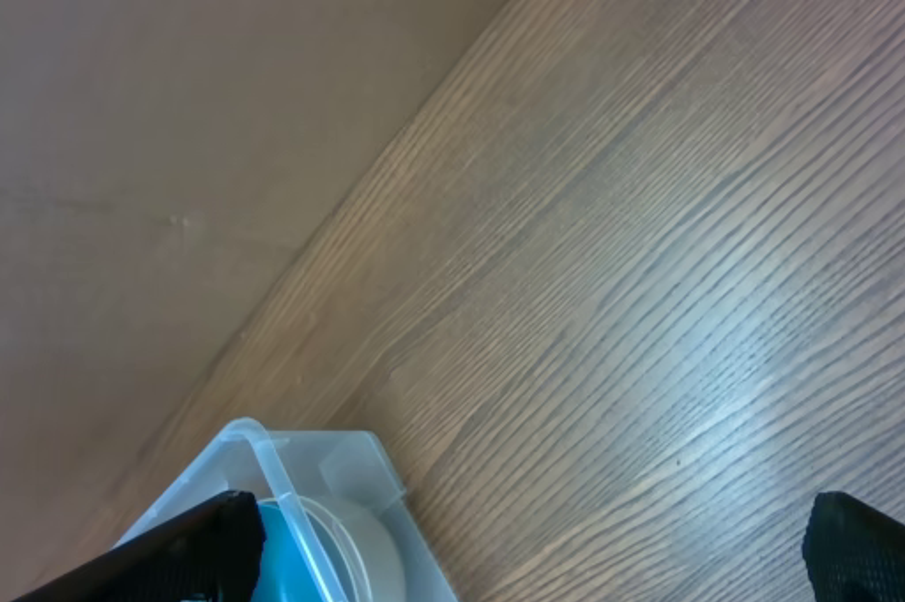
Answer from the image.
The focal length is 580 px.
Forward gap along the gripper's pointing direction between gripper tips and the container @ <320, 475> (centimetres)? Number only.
31.5

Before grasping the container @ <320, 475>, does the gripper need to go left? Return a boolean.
True

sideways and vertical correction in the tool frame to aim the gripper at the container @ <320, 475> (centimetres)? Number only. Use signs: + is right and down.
-17.7, 25.6

